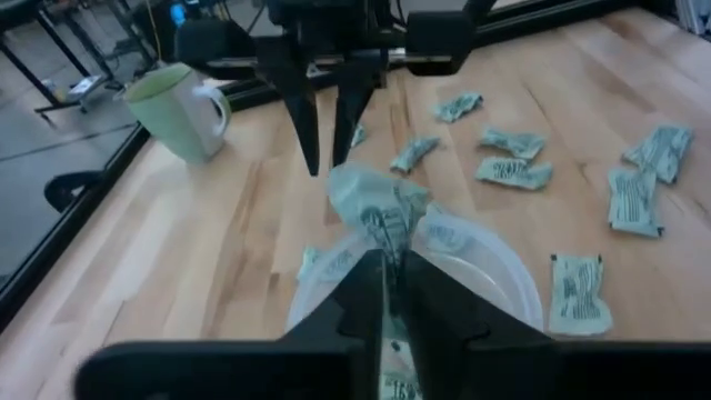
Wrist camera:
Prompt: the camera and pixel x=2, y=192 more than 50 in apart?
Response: yep

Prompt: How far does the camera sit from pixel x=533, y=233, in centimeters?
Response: about 25.9 cm

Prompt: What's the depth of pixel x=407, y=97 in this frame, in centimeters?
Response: about 44.8 cm

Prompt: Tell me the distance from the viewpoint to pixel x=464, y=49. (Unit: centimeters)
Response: about 21.3 cm

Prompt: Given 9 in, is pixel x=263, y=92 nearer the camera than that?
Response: nope

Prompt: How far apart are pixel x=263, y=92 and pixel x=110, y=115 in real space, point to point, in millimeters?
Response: about 3532 mm

